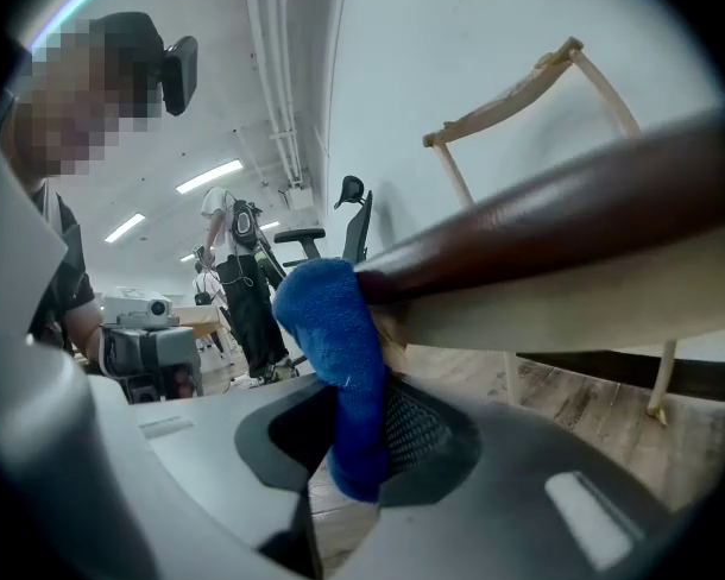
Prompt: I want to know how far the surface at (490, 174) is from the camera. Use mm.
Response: ~404 millimeters

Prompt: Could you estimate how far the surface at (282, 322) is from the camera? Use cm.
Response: ~9.1 centimeters

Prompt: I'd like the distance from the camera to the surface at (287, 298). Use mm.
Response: ~89 millimeters

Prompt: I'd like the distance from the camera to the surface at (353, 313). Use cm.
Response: ~8.9 centimeters

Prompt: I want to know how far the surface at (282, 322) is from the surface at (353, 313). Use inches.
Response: ~1.5 inches

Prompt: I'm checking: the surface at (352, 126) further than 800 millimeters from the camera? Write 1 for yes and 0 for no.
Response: 1

